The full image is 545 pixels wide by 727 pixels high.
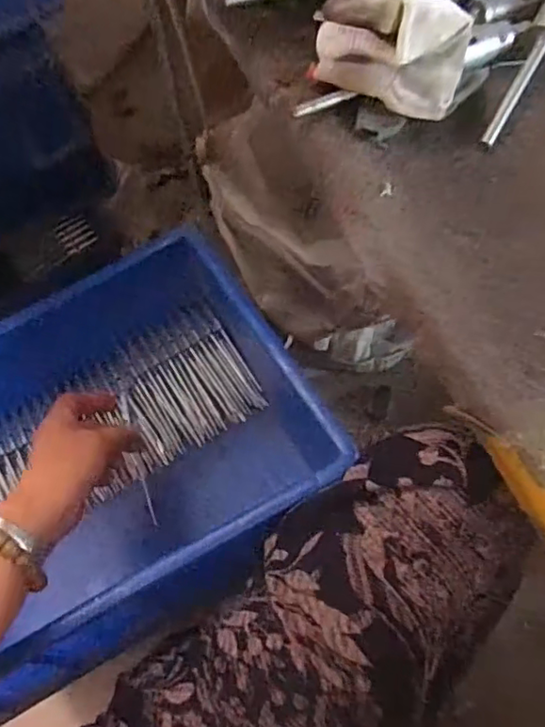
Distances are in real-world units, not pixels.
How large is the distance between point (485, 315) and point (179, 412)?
1.244ft

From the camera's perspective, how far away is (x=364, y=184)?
354 millimetres

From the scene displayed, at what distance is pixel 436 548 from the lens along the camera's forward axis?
364 millimetres

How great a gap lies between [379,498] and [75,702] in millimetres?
583

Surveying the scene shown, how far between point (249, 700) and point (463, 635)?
14.6 centimetres

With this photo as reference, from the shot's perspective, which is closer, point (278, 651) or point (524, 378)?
point (524, 378)

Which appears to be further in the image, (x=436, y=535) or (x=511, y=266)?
(x=436, y=535)

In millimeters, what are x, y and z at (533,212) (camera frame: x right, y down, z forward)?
(148, -85, 346)

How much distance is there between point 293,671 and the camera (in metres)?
0.368

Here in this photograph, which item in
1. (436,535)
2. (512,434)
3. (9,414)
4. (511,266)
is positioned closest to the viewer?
(512,434)

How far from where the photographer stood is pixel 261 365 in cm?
62.8

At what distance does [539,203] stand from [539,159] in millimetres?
32

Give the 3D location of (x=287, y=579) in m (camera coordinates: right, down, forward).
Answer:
(0.010, 0.150, 0.398)

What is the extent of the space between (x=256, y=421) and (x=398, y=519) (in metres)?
0.270

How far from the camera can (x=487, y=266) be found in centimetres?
33.1

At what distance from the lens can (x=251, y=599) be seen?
417 mm

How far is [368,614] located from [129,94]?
1.163 metres

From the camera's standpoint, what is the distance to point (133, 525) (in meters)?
0.597

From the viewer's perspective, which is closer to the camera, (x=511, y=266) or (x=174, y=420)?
(x=511, y=266)

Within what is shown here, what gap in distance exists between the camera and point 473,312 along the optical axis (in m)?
0.321

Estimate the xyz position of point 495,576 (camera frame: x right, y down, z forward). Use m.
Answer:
(0.144, 0.138, 0.372)

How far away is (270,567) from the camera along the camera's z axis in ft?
1.353

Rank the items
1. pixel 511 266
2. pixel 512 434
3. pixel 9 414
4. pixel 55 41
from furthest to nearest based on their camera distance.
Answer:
pixel 55 41 → pixel 9 414 → pixel 511 266 → pixel 512 434
